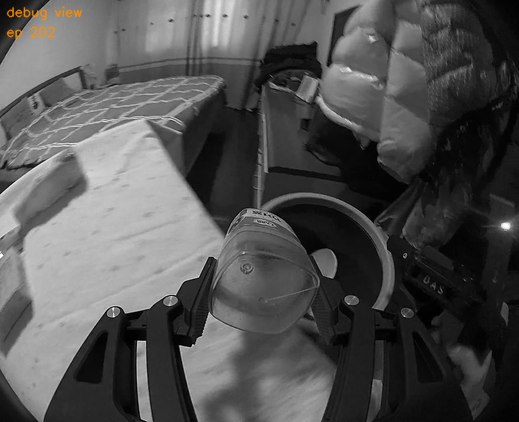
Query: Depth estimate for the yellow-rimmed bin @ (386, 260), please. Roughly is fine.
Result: 26 centimeters
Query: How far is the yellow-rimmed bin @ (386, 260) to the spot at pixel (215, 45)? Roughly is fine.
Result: 299 centimeters
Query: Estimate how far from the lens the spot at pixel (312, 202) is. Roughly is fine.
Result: 34 centimeters
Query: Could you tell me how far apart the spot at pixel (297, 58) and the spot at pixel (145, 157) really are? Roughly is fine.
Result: 239 centimeters
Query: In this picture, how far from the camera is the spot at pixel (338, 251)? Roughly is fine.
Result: 37 centimeters
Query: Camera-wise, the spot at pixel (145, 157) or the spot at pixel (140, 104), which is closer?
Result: the spot at pixel (145, 157)
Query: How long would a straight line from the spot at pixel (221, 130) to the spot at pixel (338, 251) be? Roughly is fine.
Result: 216 centimeters
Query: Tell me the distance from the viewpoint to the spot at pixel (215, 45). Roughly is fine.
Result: 194 centimeters
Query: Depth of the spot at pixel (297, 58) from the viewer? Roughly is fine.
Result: 178 centimeters
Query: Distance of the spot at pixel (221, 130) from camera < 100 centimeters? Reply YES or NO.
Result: NO
